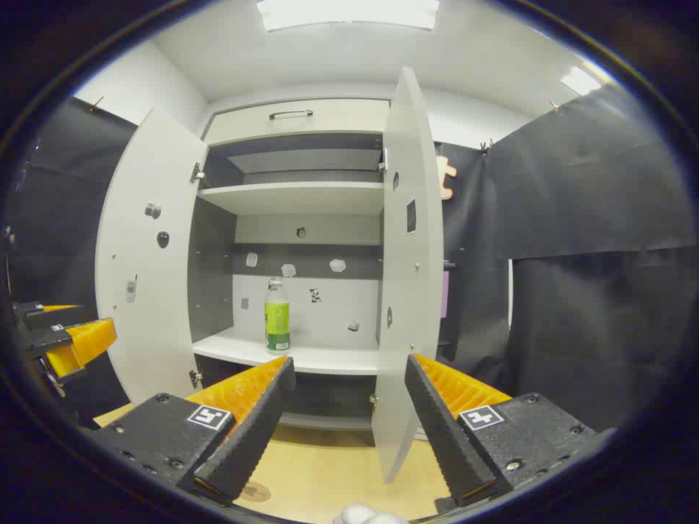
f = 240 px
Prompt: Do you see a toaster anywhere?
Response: No.

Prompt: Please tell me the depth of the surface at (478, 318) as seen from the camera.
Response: 93.9 centimeters.

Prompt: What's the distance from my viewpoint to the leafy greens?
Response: Not in view.

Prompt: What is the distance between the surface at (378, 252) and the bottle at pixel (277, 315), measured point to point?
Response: 41.8 centimeters.

